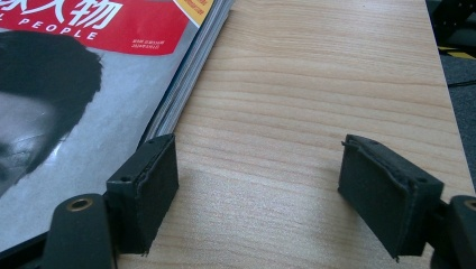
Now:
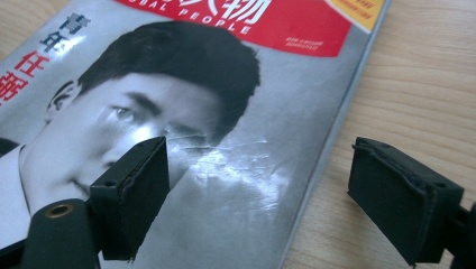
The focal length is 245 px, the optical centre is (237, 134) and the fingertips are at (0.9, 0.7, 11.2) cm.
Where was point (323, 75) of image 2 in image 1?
[159, 72]
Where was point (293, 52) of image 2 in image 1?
[137, 53]
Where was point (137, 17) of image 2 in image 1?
out of view
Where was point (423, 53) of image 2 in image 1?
[265, 43]
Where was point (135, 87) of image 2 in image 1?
out of view
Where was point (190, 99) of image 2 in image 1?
[19, 114]
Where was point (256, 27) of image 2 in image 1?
[103, 32]
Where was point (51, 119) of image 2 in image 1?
out of view
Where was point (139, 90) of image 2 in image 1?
out of view
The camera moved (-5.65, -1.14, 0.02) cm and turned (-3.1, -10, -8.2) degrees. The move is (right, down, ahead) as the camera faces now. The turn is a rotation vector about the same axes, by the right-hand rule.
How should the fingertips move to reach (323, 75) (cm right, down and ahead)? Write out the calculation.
In image 1: (159, 72)
Lens distortion: small
Corrected for the turn = (159, 72) rotated by (3.1, 10, 8.2) degrees = (213, 53)
Parallax in x = 213 - 323 = -110 px
Pixels from centre = 213 - 237 = -24 px
Depth = (focal length × move right - pixels from centre × move ahead) / parallax = (245 × (-5.65) - (-24) × 0.02) / (-110) = (-1384.25 - (-0.48)) / (-110) = -1383.77 / (-110) = 12.6 cm
Right of the camera = (x - centre x) × depth / focal length = (323 - 237) × 12.6 / 245 = 4.4 cm
Down from the camera = (y - centre y) × depth / focal length = (75 - 134) × 12.6 / 245 = -3.0 cm
Offset = (right, down, depth) - fingertips = (4.4, -3.0, 12.6) - (0.9, 0.7, 11.2) = (3.5, -3.7, 1.4) cm
Would the fingertips close on that exact spot? no
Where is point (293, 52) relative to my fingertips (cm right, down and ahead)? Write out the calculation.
In image 1: (137, 53)
Lens distortion: small
Corrected for the turn = (137, 53) rotated by (3.1, 10, 8.2) degrees = (195, 32)
Parallax in x = 195 - 293 = -98 px
Pixels from centre = 195 - 237 = -42 px
Depth = (focal length × move right - pixels from centre × move ahead) / parallax = (245 × (-5.65) - (-42) × 0.02) / (-98) = (-1384.25 - (-0.84)) / (-98) = -1383.41 / (-98) = 14.1 cm
Right of the camera = (x - centre x) × depth / focal length = (293 - 237) × 14.1 / 245 = 3.2 cm
Down from the camera = (y - centre y) × depth / focal length = (52 - 134) × 14.1 / 245 = -4.7 cm
Offset = (right, down, depth) - fingertips = (3.2, -4.7, 14.1) - (0.9, 0.7, 11.2) = (2.3, -5.4, 2.9) cm
Would the fingertips close on that exact spot? no
